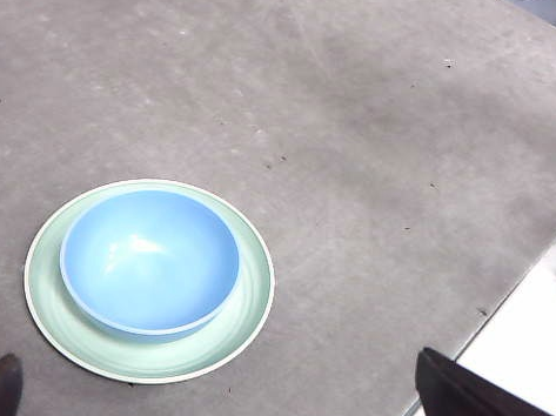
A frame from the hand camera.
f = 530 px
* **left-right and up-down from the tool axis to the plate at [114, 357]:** Left 8.3 cm, down 15.7 cm.
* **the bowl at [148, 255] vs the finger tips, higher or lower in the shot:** Higher.
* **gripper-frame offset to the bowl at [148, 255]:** Left 6.6 cm, down 11.0 cm, forward 33.4 cm.
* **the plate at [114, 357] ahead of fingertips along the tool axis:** 24.4 cm.
